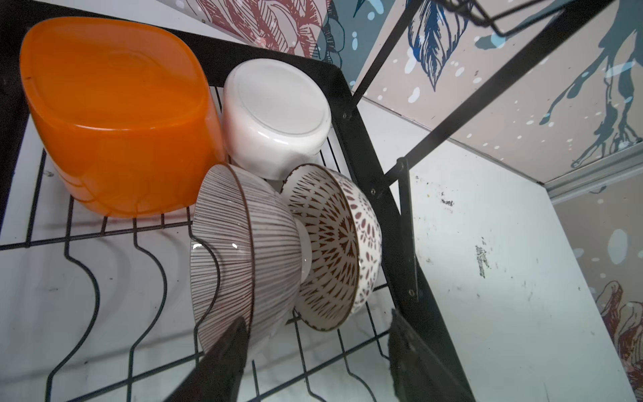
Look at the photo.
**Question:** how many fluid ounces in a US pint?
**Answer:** 16 fluid ounces

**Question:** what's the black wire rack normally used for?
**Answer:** drying and holding dishes

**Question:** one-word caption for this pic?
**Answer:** Dishrack

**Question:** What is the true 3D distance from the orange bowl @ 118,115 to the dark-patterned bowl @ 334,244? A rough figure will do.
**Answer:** Around 16 cm

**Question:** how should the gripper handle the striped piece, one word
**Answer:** Gently

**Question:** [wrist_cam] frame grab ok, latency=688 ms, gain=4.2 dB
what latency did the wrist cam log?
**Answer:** The wrist cam logged a latency of 688 ms.

